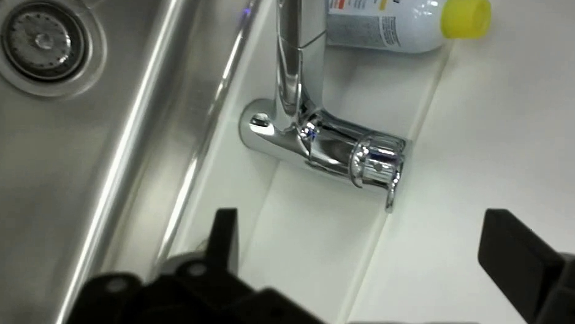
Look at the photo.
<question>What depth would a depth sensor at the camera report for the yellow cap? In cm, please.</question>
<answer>38 centimetres.</answer>
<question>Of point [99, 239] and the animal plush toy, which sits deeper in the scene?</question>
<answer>Not in view.</answer>
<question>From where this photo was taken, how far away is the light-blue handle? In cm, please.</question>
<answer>Not visible.</answer>
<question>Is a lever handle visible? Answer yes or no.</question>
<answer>Yes.</answer>
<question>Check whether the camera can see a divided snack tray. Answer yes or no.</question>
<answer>No.</answer>
